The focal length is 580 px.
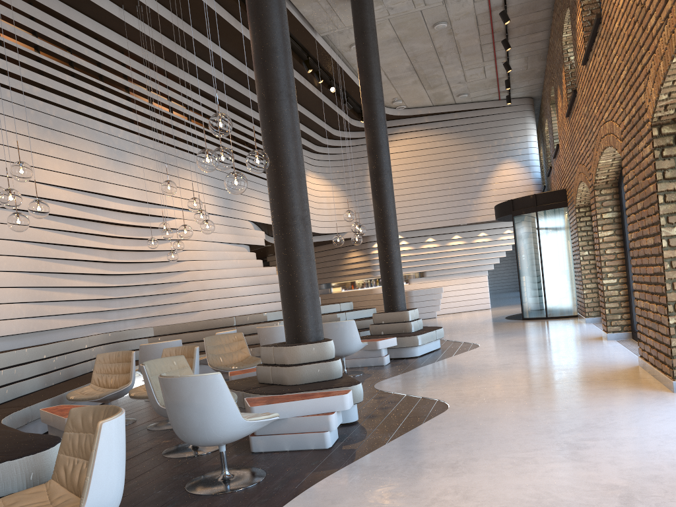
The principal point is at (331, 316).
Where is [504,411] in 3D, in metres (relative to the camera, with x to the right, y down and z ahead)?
(1.45, 0.79, 4.86)

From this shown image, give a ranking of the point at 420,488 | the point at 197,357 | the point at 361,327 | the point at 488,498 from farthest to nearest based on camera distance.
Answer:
1. the point at 361,327
2. the point at 197,357
3. the point at 420,488
4. the point at 488,498

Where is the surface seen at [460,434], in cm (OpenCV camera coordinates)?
(96, 87, 433)

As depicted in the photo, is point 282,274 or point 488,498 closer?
point 488,498

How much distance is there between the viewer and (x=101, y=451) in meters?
2.30

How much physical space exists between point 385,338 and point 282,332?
5.19ft

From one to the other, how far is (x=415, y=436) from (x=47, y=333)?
5434mm

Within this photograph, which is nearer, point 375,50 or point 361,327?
point 375,50

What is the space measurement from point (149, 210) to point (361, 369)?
13.8 ft

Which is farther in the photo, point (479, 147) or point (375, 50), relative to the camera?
point (479, 147)

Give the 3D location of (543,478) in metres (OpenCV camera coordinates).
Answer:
(1.18, 0.90, 3.23)

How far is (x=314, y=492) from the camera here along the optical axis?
11.2ft

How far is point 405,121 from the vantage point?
17051 millimetres

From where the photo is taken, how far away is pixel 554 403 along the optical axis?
4962 millimetres

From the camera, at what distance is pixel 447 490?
321cm

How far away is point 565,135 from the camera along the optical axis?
11.6 metres

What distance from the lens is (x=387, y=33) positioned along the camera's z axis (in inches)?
458

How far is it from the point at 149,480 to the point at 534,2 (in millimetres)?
11147

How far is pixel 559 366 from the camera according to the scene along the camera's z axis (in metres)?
6.71

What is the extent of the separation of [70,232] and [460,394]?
5477mm

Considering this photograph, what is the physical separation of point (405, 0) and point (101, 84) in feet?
17.4

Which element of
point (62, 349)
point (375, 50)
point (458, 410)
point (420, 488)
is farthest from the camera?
point (375, 50)

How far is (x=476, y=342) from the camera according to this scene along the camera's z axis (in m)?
9.97
